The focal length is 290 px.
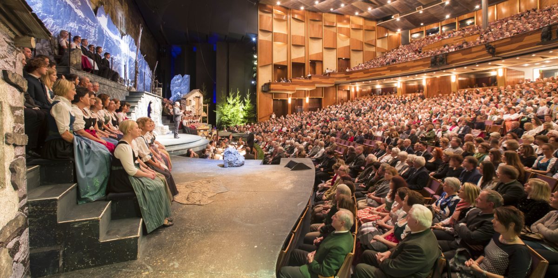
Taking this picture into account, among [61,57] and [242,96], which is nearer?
[61,57]

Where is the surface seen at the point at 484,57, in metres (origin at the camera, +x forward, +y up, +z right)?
(12.89, 3.58, 9.06)

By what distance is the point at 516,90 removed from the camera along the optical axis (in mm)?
10492

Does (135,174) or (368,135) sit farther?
(368,135)

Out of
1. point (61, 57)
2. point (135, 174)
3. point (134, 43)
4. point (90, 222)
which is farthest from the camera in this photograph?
point (134, 43)

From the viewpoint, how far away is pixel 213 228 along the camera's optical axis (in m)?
2.62

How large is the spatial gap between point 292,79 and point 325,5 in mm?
5965

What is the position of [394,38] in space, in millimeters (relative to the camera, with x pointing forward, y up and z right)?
(24828, 8555, 9779)

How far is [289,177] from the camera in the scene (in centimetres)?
455

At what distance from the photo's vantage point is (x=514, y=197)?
2479 mm

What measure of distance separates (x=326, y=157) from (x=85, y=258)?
502 cm

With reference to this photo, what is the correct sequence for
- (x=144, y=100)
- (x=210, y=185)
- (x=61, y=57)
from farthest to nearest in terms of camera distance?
(x=144, y=100) → (x=61, y=57) → (x=210, y=185)

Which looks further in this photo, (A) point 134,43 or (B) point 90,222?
(A) point 134,43

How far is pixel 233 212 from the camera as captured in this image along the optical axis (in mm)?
2994

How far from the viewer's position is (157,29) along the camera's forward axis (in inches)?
603

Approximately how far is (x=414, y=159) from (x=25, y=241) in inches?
159

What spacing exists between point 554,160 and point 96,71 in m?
8.19

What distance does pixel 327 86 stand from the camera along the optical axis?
21859mm

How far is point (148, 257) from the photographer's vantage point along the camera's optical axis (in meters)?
2.15

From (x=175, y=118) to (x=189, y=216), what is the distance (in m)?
7.26

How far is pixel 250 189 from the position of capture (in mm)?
3818

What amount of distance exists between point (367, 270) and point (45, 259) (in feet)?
7.34

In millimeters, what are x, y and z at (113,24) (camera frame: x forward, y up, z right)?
(9031, 3543, -5124)
